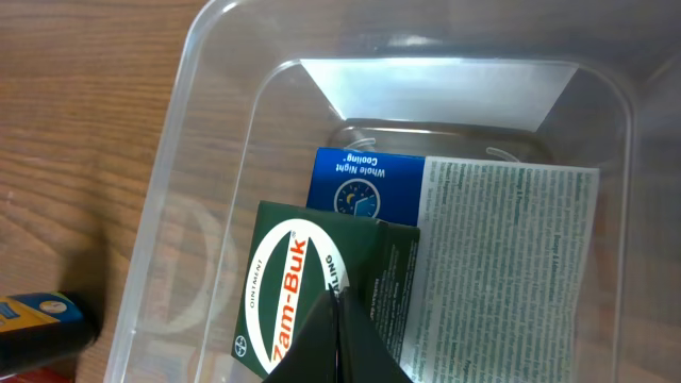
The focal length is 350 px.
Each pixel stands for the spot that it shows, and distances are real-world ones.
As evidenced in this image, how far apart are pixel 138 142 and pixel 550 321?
25.6 centimetres

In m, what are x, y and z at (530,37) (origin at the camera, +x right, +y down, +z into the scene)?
(0.095, -0.074, 0.168)

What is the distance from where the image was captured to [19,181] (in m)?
0.276

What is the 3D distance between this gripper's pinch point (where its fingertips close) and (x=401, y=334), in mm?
32

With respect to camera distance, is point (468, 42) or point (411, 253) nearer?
point (411, 253)

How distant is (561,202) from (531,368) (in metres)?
0.050

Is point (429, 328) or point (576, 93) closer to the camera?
point (429, 328)

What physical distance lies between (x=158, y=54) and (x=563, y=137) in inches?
10.30

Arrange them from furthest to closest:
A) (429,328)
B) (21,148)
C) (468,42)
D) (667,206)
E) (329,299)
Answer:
(21,148) > (468,42) > (667,206) > (429,328) > (329,299)

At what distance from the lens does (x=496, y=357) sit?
10.4 cm

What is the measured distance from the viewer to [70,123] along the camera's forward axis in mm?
267

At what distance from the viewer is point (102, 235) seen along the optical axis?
9.37 inches

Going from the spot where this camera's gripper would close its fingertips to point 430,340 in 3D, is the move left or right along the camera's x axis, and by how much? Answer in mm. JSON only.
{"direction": "right", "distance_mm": 30}

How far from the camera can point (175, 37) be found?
0.806 feet

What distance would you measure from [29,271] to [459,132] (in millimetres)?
316

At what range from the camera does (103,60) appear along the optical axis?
267 millimetres

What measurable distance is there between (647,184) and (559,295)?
0.275 ft

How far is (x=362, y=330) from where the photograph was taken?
73 mm

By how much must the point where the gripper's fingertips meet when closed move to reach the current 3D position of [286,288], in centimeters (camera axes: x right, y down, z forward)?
(-1.7, -0.1, 2.4)

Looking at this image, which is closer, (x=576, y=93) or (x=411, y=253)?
(x=411, y=253)

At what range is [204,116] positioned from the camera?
22.4 centimetres

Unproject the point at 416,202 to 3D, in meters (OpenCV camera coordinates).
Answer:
(0.028, 0.005, 0.124)

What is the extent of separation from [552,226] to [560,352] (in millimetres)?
37

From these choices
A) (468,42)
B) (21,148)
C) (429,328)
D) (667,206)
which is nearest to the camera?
(429,328)

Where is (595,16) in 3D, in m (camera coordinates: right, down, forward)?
(0.120, -0.081, 0.160)

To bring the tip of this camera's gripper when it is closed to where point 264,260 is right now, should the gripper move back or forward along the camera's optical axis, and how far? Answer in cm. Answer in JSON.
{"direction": "forward", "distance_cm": 3.3}

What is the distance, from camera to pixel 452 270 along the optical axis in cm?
11.4
